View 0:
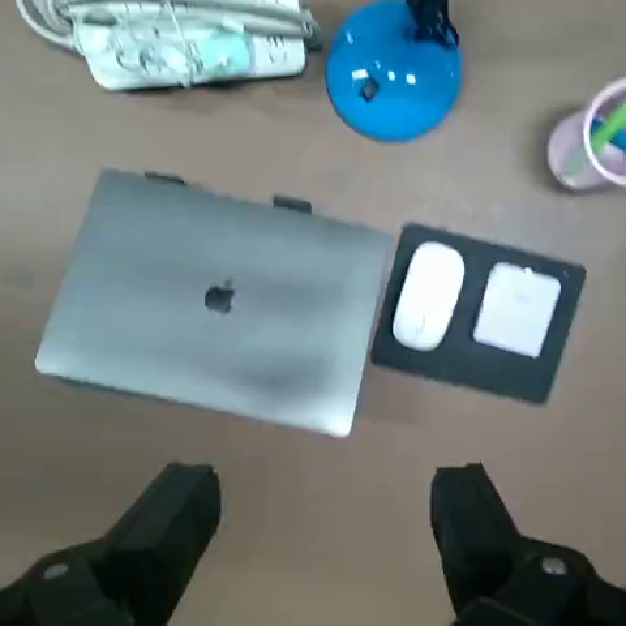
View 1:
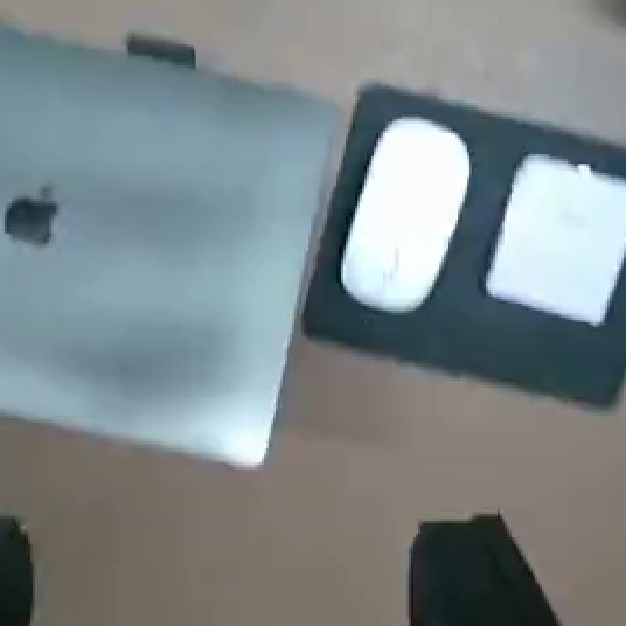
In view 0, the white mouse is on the right.
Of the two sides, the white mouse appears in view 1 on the right.
